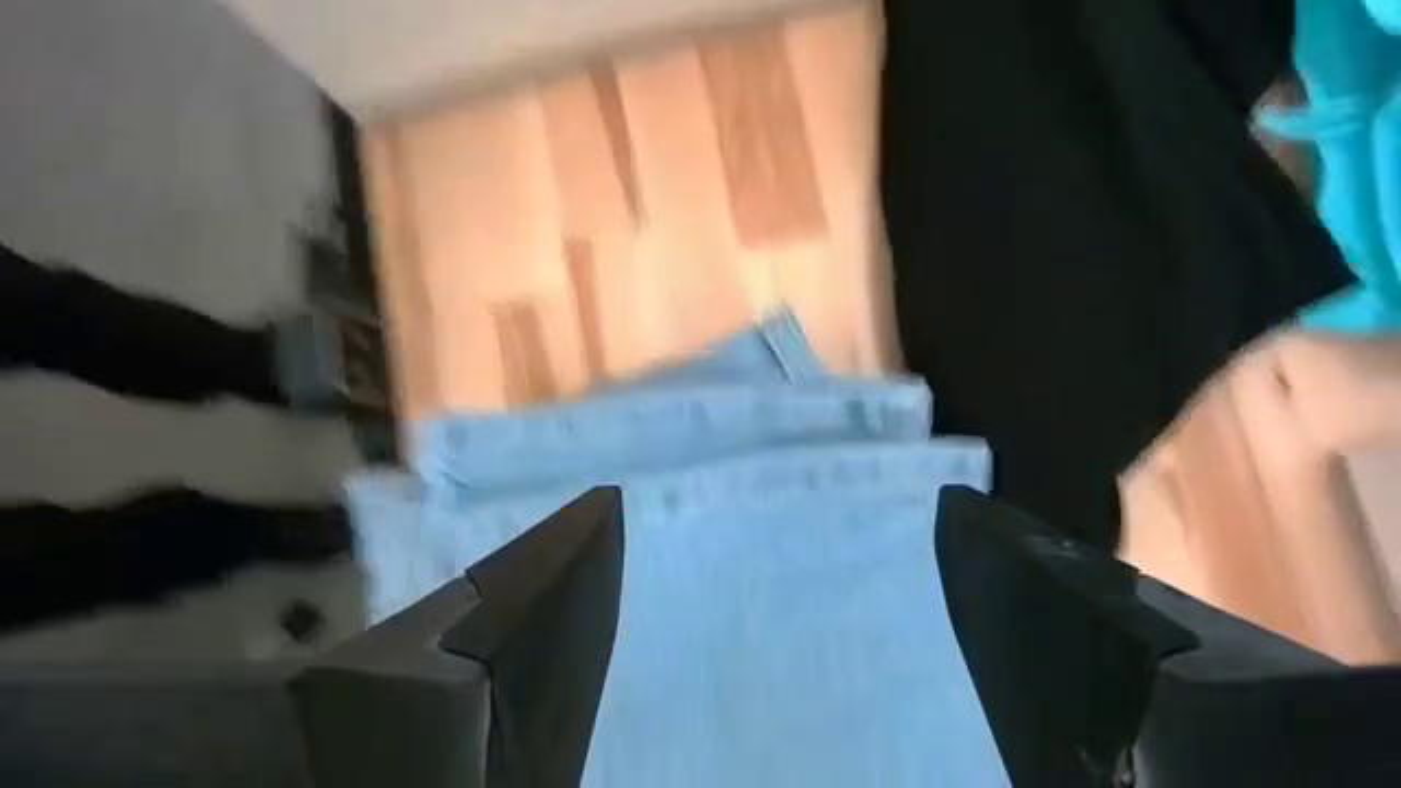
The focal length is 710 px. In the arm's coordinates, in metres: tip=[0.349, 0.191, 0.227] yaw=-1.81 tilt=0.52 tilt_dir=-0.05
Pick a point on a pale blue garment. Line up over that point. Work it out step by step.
Pale blue garment: at (723, 572)
Where the gripper would land: (782, 511)
Offset right in the picture ≈ -0.025 m
Offset up in the picture ≈ -0.027 m
Picture right, in the arm's axes = (cos(yaw), sin(yaw)) = (cos(-1.81), sin(-1.81)) = (-0.237, -0.972)
Picture up, in the arm's axes = (-sin(yaw), cos(yaw)) = (0.972, -0.237)
Move = offset right × picture right + offset up × picture up = -0.025 × (-0.237, -0.972) + (-0.027) × (0.972, -0.237) = (-0.020, 0.031) m
Target = tip + move = (0.349, 0.191) + (-0.020, 0.031) = (0.329, 0.222) m
Distance to move = √((-0.020)² + 0.031²) = 0.037 m
Lined up to begin with (within 0.02 m)? 0.037 ≥ 0.02, so no
